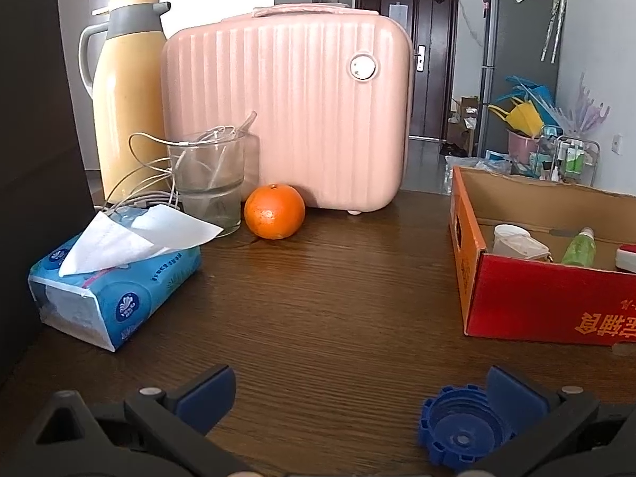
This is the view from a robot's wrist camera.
[request] For the blue tissue pack, the stationary target, which direction must the orange located at (274,209) be moved horizontally in the image?
[reply] left
[request] left or right: which way does the blue tissue pack go to reach the pink hard case located at (330,128)?
[reply] right
[request] Does the orange located at (274,209) have a width above 15 centimetres? Write 1 for yes and 0 for no.
[reply] 0
[request] The pink hard case located at (330,128) stays put while the blue tissue pack is moved to it. Is that move closer to the camera or farther from the camera?
[reply] farther
[request] Depth check: is the orange located at (274,209) closer to or farther from the camera than the blue tissue pack is? Answer closer or farther.
[reply] farther
[request] For the orange located at (274,209) to reach the pink hard case located at (330,128), which vertical direction in the image does it need to move?
[reply] up
[request] If you start at the blue tissue pack and move toward the pink hard case located at (330,128) in the picture, do you go down or up?
[reply] up
